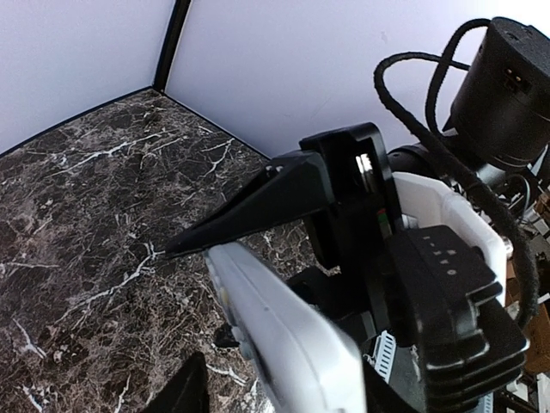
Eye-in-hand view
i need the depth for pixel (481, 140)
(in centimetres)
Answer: 11.4
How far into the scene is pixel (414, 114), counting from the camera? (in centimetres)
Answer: 58.9
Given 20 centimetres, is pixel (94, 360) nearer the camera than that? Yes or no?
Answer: No.
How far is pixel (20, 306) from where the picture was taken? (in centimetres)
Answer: 28.4
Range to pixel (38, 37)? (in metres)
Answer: 0.364
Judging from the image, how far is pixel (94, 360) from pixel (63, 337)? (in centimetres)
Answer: 5.2
